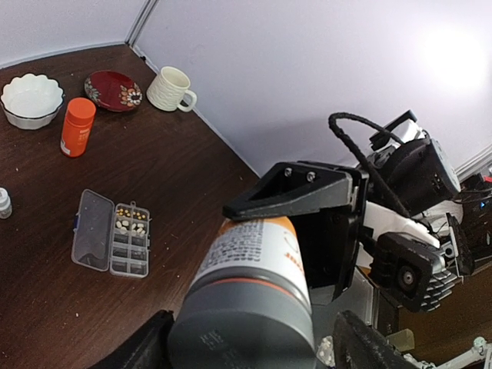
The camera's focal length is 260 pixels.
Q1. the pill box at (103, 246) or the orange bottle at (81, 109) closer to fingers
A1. pill box

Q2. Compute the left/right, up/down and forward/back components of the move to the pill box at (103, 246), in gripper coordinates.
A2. left by 249 mm; down by 147 mm; forward by 236 mm

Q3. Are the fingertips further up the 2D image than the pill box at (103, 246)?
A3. no

